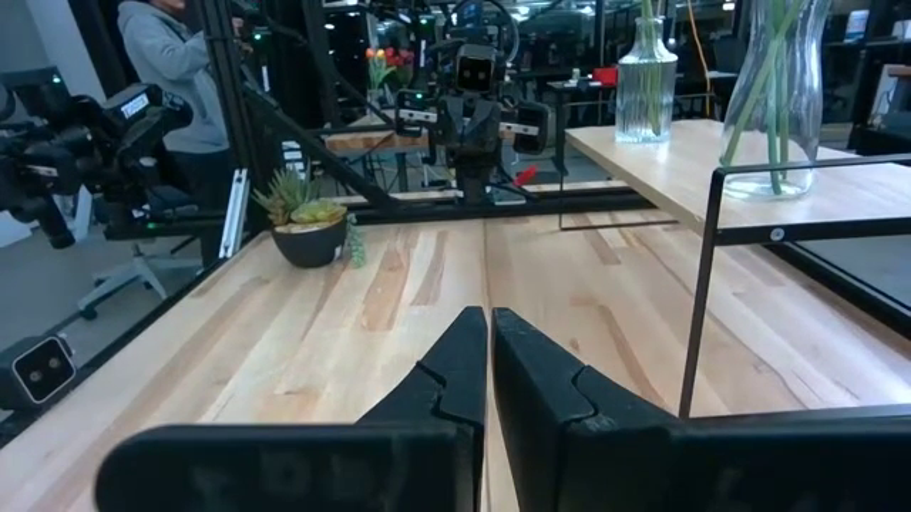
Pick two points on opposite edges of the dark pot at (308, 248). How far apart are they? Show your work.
Physical size ≈ 8.3 cm
Opposite edges: (279, 250), (343, 241)
Apparent size = √((343 - 279)² + (250 - 241)²) = 65 px
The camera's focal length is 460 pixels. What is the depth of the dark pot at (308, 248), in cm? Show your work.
Distance from the camera = focal length · physical size / apparent size = 460 · 8.3 / 65 = 58.7 cm
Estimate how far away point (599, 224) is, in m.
0.68
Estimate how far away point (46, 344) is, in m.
0.38
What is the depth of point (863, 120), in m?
3.32
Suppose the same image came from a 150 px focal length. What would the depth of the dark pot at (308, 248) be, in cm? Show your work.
Distance from the camera = focal length · physical size / apparent size = 150 · 8.3 / 65 = 19.2 cm
